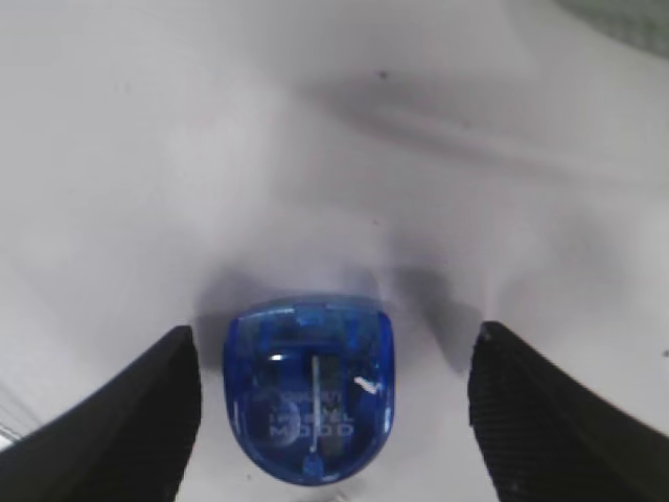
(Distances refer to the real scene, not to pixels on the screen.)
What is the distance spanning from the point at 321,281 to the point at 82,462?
0.200 ft

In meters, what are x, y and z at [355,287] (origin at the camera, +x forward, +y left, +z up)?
(0.118, -0.004, -0.013)

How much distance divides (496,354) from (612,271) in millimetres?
38

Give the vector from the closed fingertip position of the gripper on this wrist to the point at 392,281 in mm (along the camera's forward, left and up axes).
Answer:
(-3, -14, 14)

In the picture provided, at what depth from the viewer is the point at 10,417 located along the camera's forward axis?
5.16 inches

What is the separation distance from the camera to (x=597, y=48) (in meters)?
0.10

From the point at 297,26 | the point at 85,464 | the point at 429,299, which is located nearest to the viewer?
the point at 85,464

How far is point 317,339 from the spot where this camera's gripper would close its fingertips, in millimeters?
15

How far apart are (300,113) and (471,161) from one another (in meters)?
0.04

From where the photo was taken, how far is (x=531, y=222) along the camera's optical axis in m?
0.11

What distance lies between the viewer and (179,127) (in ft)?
0.35

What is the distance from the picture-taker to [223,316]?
12.1 centimetres

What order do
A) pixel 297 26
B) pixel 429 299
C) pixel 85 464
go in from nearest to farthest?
pixel 85 464
pixel 297 26
pixel 429 299

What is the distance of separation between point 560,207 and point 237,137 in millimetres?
71

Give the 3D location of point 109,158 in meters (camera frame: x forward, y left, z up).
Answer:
(0.108, 0.048, 0.015)

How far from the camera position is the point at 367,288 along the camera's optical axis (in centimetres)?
11.8

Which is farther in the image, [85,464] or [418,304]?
[418,304]

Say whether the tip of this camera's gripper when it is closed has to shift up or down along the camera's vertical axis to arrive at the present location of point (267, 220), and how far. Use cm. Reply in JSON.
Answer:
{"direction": "up", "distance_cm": 2.8}

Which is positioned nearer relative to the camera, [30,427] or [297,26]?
[297,26]

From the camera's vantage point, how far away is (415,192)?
111 mm

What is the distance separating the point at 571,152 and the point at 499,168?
0.59 inches

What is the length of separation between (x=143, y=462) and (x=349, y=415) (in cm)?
4.1

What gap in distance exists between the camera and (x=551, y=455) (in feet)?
0.26

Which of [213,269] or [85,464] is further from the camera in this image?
[213,269]

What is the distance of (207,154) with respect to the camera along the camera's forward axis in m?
0.11

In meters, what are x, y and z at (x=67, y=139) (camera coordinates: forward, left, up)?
(0.107, 0.055, 0.019)

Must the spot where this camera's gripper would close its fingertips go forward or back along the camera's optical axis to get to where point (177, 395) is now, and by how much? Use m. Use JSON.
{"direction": "back", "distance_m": 0.019}
